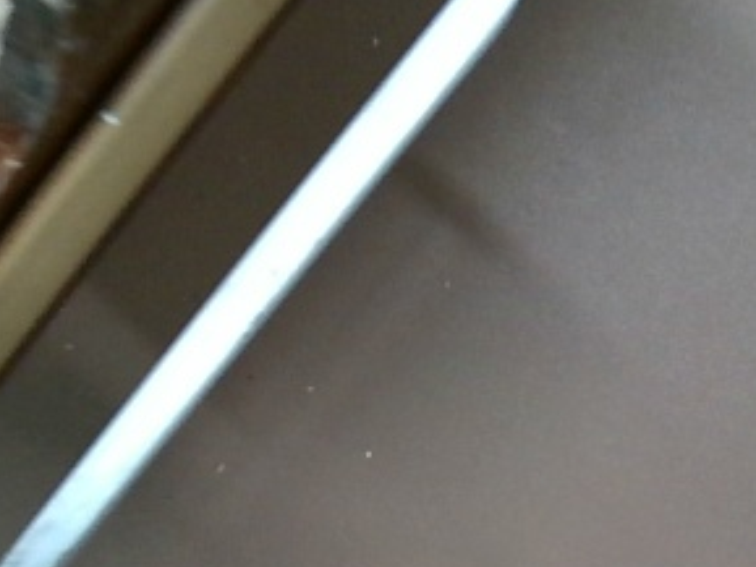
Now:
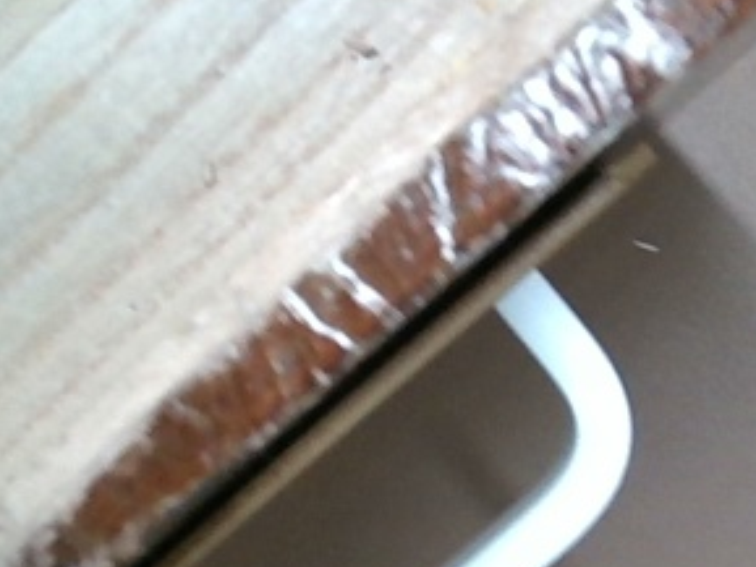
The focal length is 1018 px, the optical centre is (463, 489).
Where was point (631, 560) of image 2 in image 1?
[584, 233]
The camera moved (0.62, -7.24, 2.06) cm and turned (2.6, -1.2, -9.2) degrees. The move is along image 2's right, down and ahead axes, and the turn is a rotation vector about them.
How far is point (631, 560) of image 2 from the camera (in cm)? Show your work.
In image 1: (584, 233)
Lens distortion: small
Without the rotation = (584, 233) rotated by (-2.6, 1.2, 9.2) degrees = (640, 305)
Shift in y = 305 − 560 = -255 px
Pixels from centre = 305 − 489 = -184 px
Depth = (focal length × move down − pixels from centre × move ahead) / shift = (1018 × (-7.24) − (-184) × 2.06) / (-255) = (-7370.32 − (-379.04)) / (-255) = -6991.28 / (-255) = 27.4 cm
